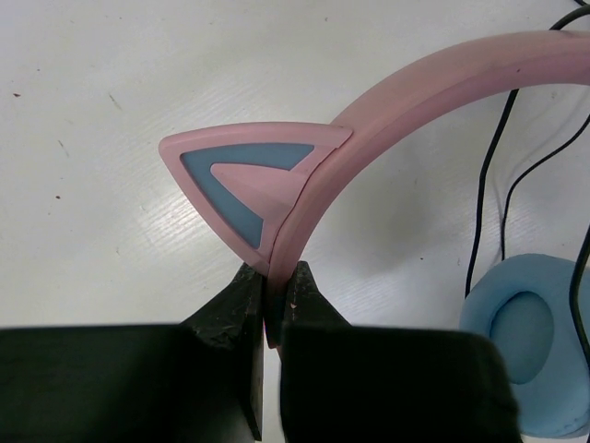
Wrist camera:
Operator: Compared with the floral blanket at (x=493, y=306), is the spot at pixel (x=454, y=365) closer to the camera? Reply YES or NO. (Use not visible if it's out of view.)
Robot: not visible
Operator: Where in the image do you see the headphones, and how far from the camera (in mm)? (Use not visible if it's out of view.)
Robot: (x=442, y=78), 94 mm
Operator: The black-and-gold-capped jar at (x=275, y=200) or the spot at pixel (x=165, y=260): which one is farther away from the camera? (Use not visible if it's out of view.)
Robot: not visible
